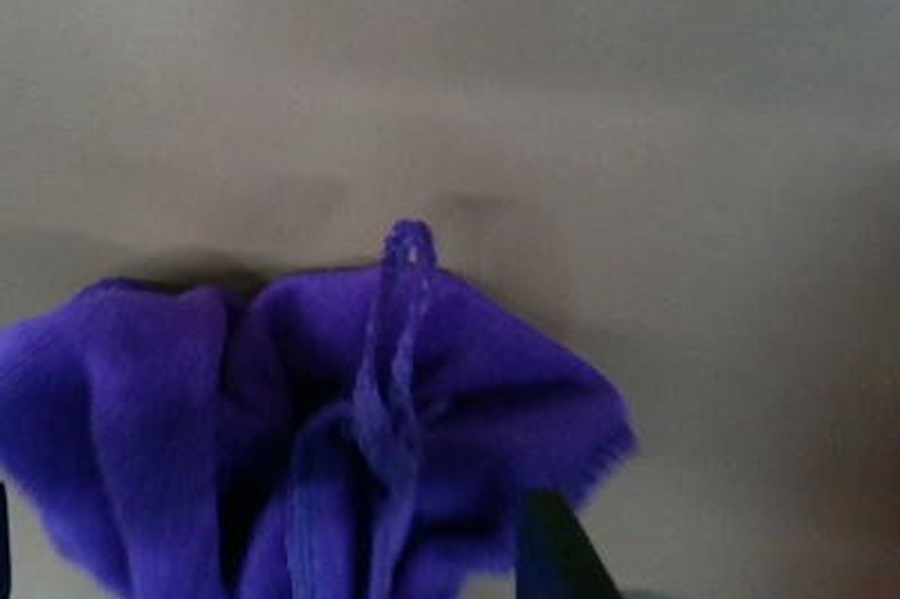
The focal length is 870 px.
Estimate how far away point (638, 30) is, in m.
0.178
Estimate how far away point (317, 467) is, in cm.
17.7
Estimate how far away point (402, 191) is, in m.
0.196
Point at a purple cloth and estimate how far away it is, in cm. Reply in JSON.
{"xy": [286, 467], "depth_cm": 18.6}
